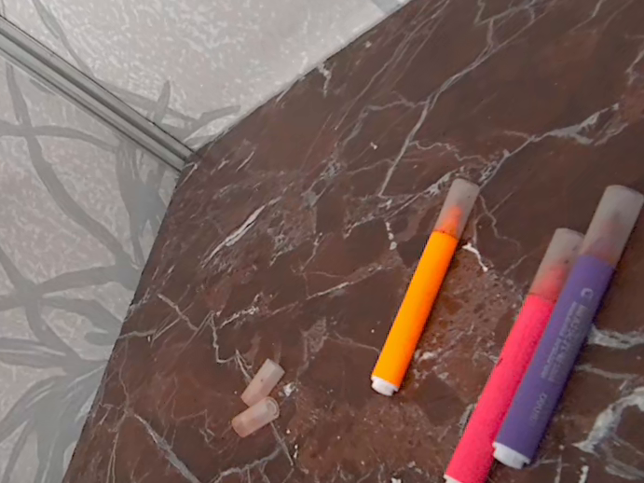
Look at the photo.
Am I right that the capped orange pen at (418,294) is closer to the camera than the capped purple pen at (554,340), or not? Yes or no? No
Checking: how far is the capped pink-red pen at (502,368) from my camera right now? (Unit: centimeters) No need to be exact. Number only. 35
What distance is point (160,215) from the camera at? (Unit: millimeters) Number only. 938
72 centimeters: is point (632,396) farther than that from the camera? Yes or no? No
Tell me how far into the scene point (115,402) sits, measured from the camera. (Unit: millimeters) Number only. 693
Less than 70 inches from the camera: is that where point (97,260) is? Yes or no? Yes
